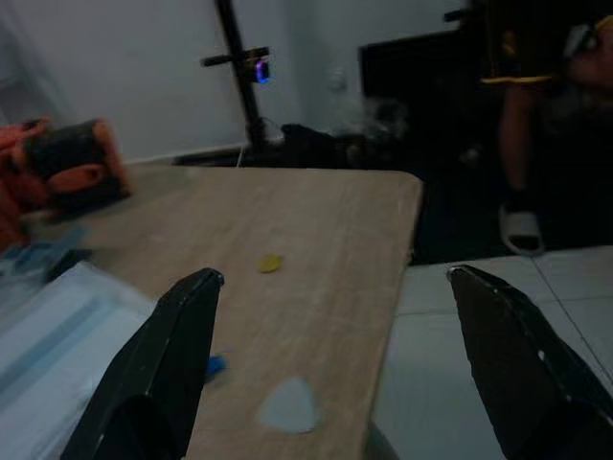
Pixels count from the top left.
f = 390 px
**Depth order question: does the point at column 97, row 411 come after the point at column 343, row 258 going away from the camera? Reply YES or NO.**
NO

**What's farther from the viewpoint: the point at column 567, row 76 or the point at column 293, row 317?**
the point at column 567, row 76

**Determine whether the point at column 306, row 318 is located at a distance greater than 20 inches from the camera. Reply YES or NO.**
NO

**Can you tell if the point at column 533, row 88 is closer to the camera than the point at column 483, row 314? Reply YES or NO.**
NO

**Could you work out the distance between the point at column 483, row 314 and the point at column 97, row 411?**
approximately 3.2 inches

